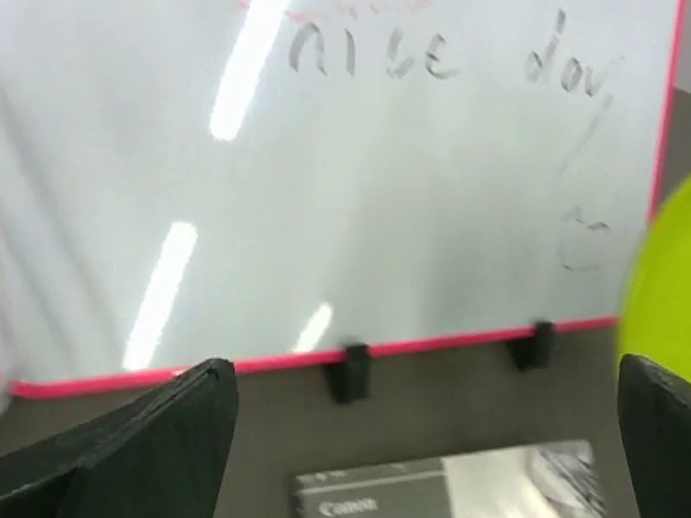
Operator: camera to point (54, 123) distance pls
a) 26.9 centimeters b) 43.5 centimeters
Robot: a)
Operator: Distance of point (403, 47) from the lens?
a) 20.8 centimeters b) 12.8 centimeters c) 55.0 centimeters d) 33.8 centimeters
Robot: d)
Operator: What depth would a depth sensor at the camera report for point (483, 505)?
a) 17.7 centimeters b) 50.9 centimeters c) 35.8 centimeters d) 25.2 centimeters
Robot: c)
